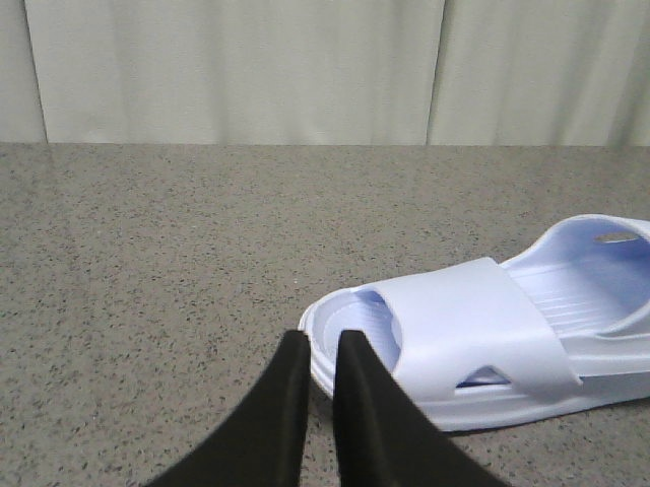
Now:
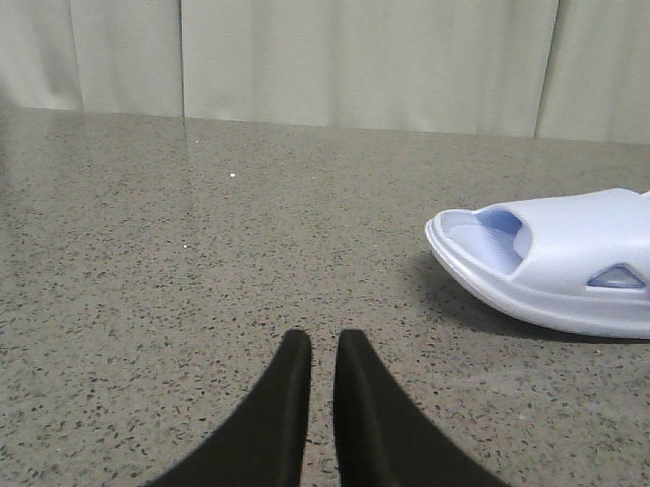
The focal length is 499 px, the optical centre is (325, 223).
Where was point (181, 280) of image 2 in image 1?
[24, 416]
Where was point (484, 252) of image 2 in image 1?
hidden
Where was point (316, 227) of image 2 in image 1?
[191, 306]
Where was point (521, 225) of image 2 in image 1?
[393, 316]
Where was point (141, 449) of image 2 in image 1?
out of view
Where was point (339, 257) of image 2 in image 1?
[215, 347]
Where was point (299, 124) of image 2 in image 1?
[183, 142]
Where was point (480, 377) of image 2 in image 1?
out of view
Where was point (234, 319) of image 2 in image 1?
[84, 471]
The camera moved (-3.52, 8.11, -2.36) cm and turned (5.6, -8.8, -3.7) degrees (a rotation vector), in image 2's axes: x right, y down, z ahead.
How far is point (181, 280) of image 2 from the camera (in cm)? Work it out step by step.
Same point in image 1: (24, 416)
Lens distortion: small
Without the rotation = (24, 416) rotated by (-5.6, 8.8, 3.7) degrees = (98, 440)
Parallax in y = 440 - 280 = 160 px
Pixels from centre = 440 - 223 = 217 px
Depth = (focal length * move down - pixels from centre * move ahead) / parallax = (499 * 8.11 - 217 * (-2.36)) / 160 = (4046.89 - (-512.12)) / 160 = 4559.01 / 160 = 28.5 cm
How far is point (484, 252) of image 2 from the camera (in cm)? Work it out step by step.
Same point in image 1: hidden, so can't triangulate
Estimated depth ≈ 29.2 cm
